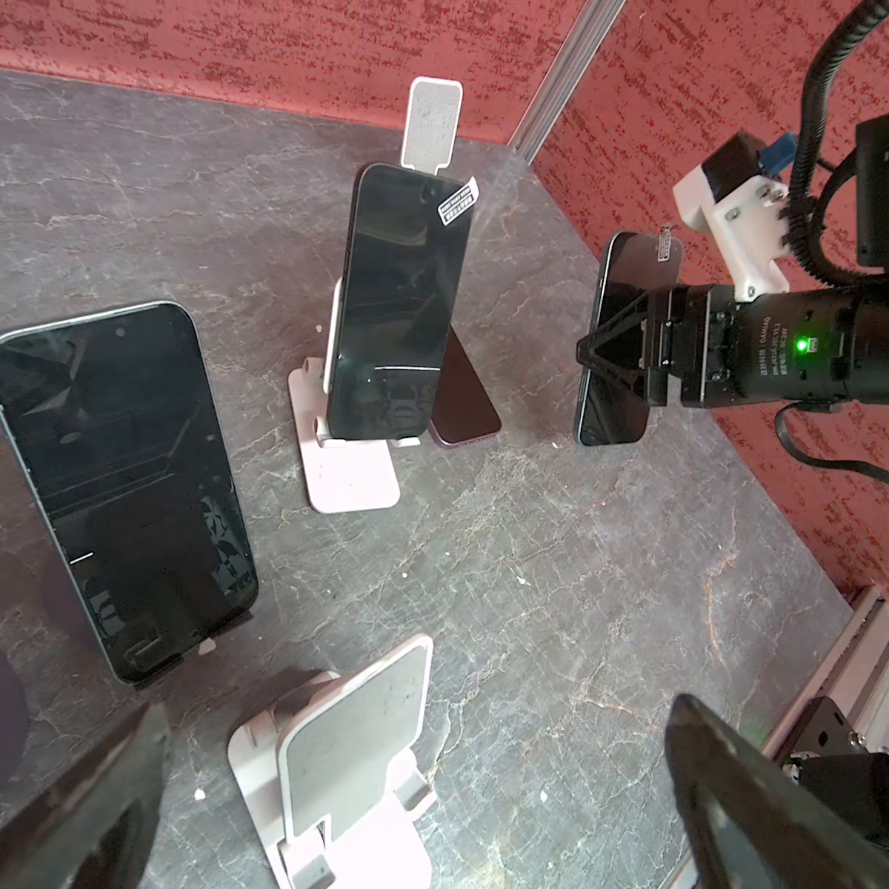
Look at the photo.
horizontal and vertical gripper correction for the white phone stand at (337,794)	left 3 cm; down 11 cm
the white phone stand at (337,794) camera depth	19 cm
